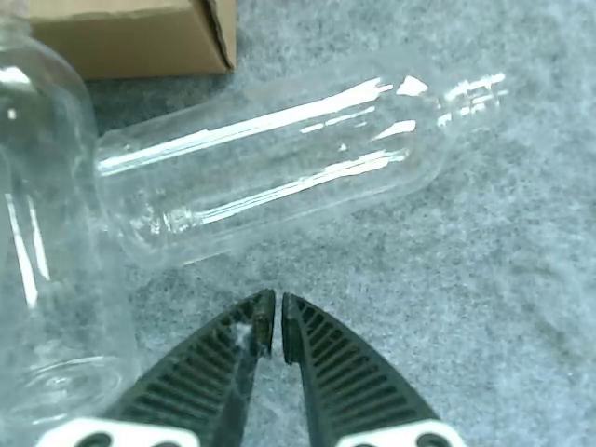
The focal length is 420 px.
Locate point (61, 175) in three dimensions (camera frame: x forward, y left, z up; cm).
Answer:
(14.1, 8.2, 1.6)

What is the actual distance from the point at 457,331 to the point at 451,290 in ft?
0.04

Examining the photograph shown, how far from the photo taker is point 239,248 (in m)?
0.14

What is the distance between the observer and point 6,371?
0.448 ft

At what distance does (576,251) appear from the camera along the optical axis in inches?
5.26

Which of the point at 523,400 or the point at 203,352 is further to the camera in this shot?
the point at 523,400

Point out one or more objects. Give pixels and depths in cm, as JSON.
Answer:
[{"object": "cardboard box", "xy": [140, 37], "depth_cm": 11.9}]

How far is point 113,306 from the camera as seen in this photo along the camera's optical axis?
138mm

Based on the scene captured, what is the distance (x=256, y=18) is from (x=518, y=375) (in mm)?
147

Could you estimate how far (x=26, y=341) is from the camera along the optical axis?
138mm

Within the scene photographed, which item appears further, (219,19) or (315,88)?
(315,88)

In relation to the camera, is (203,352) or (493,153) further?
(493,153)

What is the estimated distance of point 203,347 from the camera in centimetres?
9.9

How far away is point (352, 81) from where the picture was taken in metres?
0.14

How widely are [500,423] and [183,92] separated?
14.9 cm

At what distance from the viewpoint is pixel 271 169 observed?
142 millimetres

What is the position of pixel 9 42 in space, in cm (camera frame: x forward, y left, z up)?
(10.2, 7.3, 4.4)

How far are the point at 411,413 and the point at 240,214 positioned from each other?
0.271 ft
